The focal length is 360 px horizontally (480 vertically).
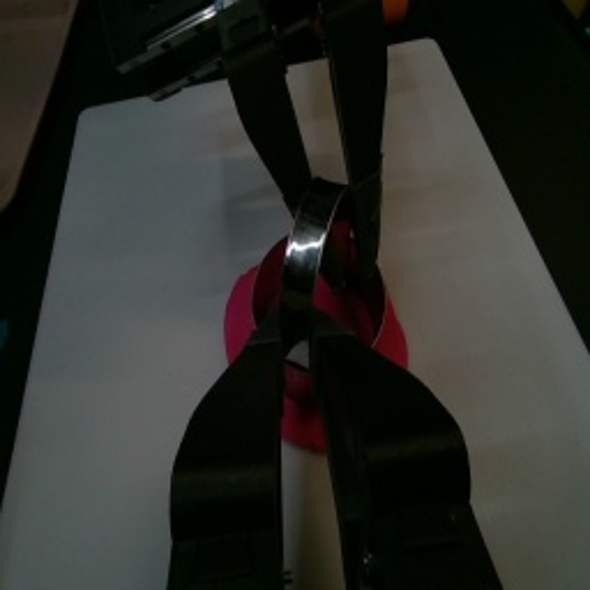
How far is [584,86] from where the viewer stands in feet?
0.817

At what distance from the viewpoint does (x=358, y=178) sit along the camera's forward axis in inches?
6.16

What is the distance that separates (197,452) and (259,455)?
0.013 meters

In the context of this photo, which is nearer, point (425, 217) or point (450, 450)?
point (450, 450)

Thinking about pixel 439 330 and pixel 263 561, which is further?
pixel 439 330

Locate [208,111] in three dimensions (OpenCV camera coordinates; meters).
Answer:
(-0.063, -0.102, 0.264)

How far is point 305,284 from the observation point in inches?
4.58

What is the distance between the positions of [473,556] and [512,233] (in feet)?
0.596

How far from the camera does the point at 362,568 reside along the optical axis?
98mm

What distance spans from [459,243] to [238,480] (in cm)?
17.9

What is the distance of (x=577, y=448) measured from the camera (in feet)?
0.533

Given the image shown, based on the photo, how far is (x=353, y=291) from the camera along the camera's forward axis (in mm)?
170

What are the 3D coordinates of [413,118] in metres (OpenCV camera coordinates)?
(0.081, -0.090, 0.243)

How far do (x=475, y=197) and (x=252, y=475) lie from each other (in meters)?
0.202

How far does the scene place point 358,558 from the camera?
0.327ft

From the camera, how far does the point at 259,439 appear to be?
3.10 inches

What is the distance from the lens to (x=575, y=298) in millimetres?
192

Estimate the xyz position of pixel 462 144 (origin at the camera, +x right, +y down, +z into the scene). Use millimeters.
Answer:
(109, -75, 233)

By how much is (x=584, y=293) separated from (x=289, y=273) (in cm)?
17.7

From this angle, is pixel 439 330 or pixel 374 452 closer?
pixel 374 452
